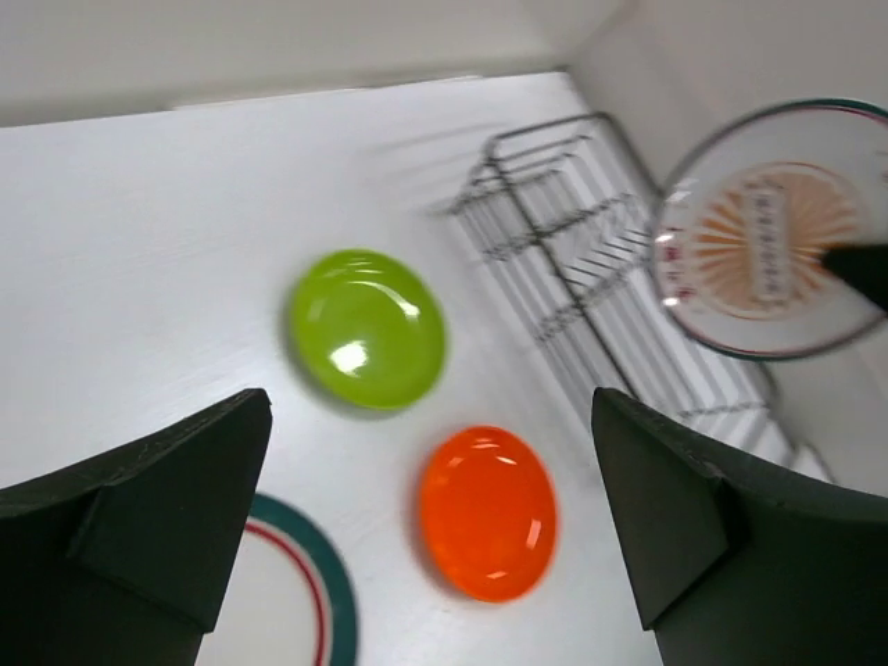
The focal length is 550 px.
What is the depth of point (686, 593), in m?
0.09
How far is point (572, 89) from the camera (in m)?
0.85
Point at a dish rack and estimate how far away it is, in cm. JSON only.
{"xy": [557, 201], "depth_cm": 72.1}
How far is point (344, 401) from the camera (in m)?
0.45
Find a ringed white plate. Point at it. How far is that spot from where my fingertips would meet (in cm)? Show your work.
Where the fingertips would meet: at (426, 400), depth ≈ 14.9 cm
Ringed white plate: at (787, 183), depth ≈ 36.6 cm
Forward = object depth - fingertip depth = 36.6 - 14.9 = 21.7 cm
Right of the fingertips ≈ 23.7 cm
Down from the fingertips ≈ -12.3 cm
Distance = sqrt(forward^2 + right^2 + down^2) = sqrt(21.7^2 + 23.7^2 + (-12.3)^2) = 34.4 cm
